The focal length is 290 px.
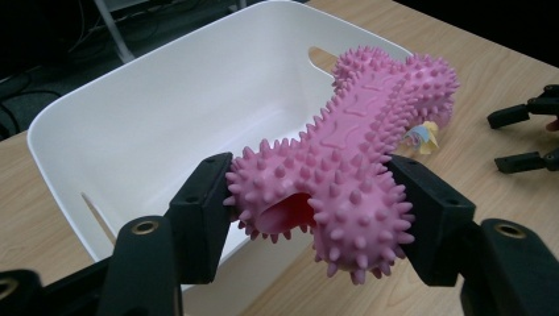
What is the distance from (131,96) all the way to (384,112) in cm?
22.8

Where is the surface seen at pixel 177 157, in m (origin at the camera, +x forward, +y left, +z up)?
(0.322, 0.115, 0.001)

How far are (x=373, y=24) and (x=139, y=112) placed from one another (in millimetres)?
462

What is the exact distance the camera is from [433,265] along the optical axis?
0.071 metres

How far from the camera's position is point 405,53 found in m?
0.233

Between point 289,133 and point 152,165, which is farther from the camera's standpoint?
point 289,133

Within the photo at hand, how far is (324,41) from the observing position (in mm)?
288

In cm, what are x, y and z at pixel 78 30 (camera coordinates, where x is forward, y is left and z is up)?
(163.9, 116.3, 73.7)

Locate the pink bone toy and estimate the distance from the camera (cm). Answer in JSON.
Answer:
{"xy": [350, 163], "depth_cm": 7.7}

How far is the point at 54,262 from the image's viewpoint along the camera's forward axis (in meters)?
0.283

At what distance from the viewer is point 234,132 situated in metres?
0.362

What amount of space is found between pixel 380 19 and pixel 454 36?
0.134 m

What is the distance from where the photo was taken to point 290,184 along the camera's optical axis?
0.253 feet

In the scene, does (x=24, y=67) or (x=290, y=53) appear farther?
(x=24, y=67)

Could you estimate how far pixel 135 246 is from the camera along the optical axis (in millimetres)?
60

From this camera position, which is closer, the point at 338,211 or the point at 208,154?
the point at 338,211

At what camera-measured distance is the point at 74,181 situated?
214 millimetres

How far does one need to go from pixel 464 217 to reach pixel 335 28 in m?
0.246
